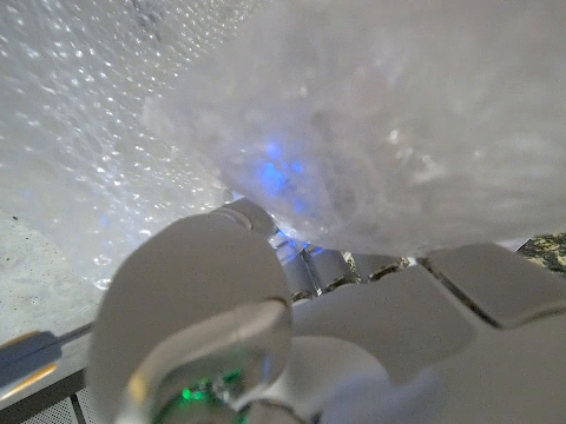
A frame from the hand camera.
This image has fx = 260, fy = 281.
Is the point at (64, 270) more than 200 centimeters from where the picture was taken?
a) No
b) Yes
a
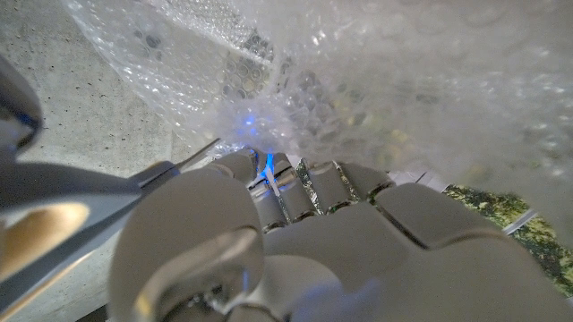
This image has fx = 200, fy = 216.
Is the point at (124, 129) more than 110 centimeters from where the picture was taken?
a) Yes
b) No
b
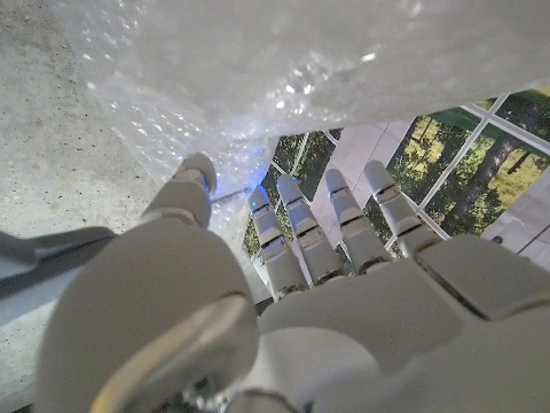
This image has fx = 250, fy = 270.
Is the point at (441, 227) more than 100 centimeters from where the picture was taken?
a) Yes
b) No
b
